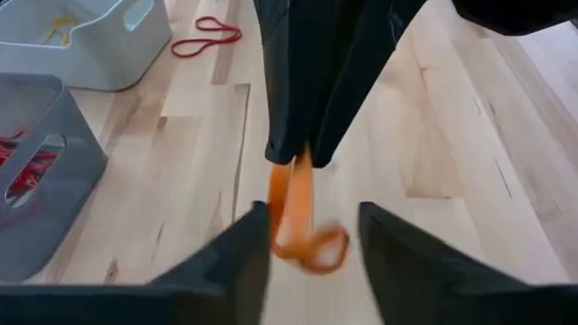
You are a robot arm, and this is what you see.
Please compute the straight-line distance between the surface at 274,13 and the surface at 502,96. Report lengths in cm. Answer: About 31.2 cm apart.
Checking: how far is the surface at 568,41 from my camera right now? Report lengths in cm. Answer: Roughly 35.7 cm.
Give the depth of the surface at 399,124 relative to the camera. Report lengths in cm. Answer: Roughly 30.1 cm from the viewpoint.
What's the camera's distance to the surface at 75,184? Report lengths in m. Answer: About 0.258 m from the camera.
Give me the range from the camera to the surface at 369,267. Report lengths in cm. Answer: Looks like 9.6 cm.
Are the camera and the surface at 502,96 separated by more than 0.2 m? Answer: yes
